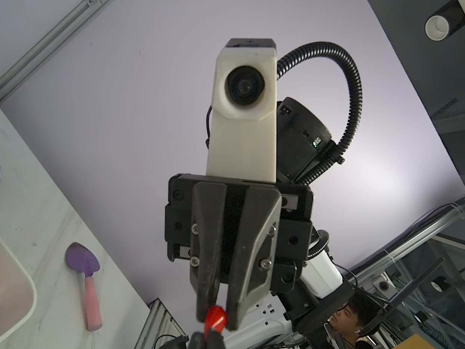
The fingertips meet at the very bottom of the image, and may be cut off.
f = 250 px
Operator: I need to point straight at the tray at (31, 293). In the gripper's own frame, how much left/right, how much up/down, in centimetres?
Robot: 25.7 centimetres left and 18.5 centimetres down
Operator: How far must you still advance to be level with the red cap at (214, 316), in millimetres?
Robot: 8 millimetres
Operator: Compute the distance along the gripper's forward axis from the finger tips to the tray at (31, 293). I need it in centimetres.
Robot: 20.9 centimetres
